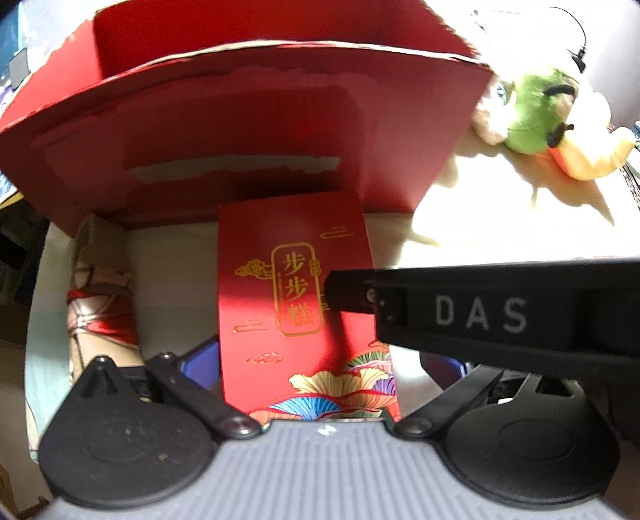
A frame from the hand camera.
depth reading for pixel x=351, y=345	13cm.
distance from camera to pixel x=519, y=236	22cm.
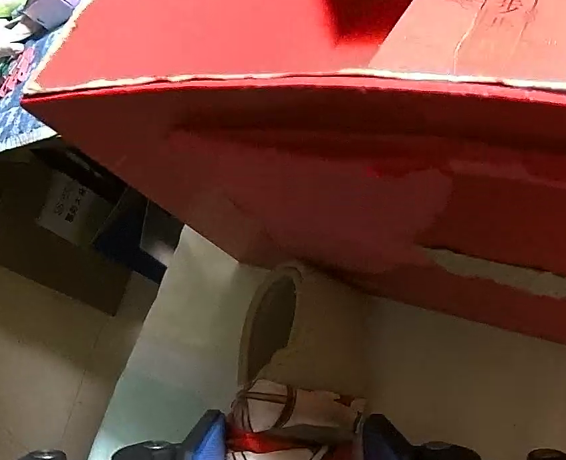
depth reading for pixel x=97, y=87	11cm.
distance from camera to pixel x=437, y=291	16cm.
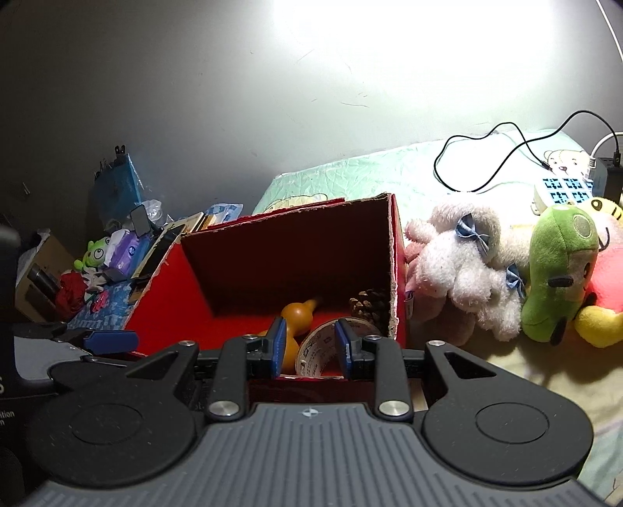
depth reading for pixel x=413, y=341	28cm.
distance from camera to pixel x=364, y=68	52cm.
